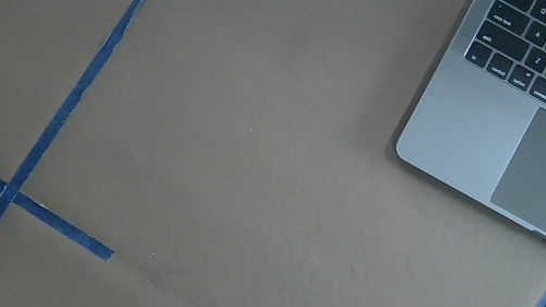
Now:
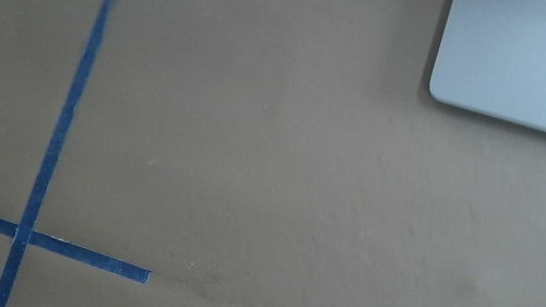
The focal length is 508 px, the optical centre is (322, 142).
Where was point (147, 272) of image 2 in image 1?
[111, 252]
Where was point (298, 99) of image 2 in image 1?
[279, 130]
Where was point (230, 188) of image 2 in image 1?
[202, 194]
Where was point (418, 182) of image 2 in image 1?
[367, 226]
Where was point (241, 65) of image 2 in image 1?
[237, 88]
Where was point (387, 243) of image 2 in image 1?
[328, 273]
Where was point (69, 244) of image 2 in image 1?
[47, 210]
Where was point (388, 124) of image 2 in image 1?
[352, 169]
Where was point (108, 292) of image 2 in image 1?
[72, 261]
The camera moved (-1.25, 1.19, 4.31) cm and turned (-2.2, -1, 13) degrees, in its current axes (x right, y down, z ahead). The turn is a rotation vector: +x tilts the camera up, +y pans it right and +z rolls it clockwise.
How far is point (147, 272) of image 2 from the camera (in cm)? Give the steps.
Same point in image 1: (111, 252)
Lens distortion: small
Corrected for the turn = (111, 252) rotated by (2.2, 1, -13) degrees = (151, 274)
Shift in x = 151 − 147 = 4 px, too small to triangulate
Depth ≈ 35.3 cm
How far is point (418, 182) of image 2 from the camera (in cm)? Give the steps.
Same point in image 1: (367, 226)
Lens distortion: small
Corrected for the turn = (367, 226) rotated by (2.2, 1, -13) degrees = (391, 193)
Shift in x = 391 − 418 = -27 px
Pixels from centre = 391 − 322 = 69 px
Depth = (focal length × move right − pixels from centre × move ahead) / shift = (508 × (-1.25) − 69 × 4.31) / (-27) = (-635 − 297.39) / (-27) = -932.39 / (-27) = 34.5 cm
